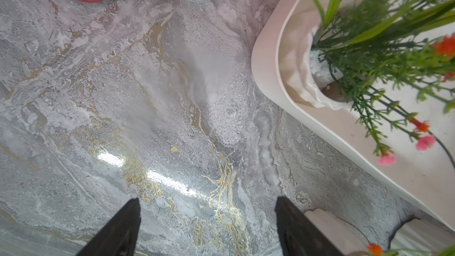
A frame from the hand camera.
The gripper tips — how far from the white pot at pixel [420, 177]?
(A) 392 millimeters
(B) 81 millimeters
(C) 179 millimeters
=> A
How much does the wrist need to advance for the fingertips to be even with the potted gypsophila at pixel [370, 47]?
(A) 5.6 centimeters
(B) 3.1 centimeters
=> A
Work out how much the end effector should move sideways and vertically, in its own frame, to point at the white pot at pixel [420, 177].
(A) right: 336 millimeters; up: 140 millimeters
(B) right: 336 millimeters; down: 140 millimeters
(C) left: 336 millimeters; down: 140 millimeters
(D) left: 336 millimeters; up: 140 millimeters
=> B
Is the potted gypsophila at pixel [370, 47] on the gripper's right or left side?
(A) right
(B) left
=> A
